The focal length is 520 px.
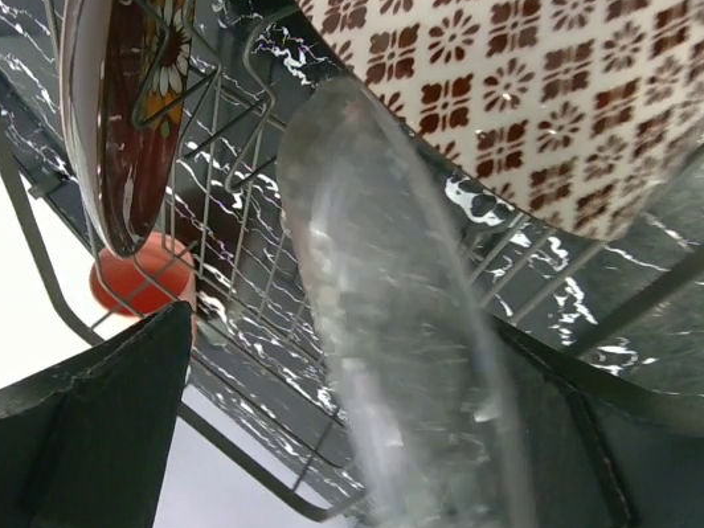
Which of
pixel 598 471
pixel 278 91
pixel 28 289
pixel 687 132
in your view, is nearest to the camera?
pixel 598 471

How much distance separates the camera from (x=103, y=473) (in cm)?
9.3

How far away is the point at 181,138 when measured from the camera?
354mm

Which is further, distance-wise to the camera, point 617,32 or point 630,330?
point 630,330

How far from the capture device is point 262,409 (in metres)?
0.593

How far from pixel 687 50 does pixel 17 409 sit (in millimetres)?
120

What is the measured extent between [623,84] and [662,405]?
0.170ft

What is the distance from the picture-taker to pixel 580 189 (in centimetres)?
9.7

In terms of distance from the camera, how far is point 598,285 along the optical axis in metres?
0.258

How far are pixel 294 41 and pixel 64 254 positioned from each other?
1.280 feet

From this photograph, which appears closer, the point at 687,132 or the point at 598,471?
the point at 598,471

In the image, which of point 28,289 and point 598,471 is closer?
point 598,471

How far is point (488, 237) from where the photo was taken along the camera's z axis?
0.903 feet

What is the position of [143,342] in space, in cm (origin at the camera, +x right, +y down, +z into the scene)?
(-4.6, 1.7, 11.3)

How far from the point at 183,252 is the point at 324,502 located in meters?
0.434

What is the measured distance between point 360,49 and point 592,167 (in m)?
0.046

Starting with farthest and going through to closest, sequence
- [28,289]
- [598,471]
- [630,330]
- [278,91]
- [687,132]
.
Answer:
1. [28,289]
2. [278,91]
3. [630,330]
4. [687,132]
5. [598,471]

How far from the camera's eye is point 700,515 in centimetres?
5.8

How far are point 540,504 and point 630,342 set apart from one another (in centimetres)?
20.3

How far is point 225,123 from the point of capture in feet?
1.075

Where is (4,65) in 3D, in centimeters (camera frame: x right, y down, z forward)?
(-30.2, -17.2, 42.9)

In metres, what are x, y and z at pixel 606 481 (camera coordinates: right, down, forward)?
(0.036, 0.031, 0.074)

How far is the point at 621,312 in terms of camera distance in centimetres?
26.2
